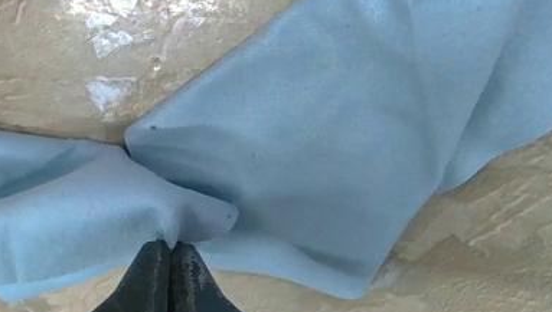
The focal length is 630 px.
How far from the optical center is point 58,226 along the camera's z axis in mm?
142

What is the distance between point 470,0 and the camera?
10.0 cm

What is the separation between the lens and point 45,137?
0.161 meters

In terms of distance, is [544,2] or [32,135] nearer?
[544,2]

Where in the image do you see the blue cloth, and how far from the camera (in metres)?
(420,43), 0.108 metres

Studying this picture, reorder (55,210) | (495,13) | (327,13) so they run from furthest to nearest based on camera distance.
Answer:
(55,210) → (327,13) → (495,13)

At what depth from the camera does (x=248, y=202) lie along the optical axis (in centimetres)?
15.1

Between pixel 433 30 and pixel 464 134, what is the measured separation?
2.5 centimetres

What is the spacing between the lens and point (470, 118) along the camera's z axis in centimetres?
11.8

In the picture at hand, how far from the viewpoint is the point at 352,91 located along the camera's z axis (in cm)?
12.8

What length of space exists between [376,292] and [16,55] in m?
0.108

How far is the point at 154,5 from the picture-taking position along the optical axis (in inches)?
5.33

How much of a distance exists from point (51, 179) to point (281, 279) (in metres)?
0.067

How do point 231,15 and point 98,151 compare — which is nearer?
point 231,15

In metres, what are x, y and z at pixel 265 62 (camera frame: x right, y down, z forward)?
(-0.003, -0.019, 0.132)

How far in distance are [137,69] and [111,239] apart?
4.0cm

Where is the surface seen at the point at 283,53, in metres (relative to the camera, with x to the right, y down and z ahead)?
(0.001, -0.021, 0.130)

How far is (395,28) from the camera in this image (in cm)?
11.0
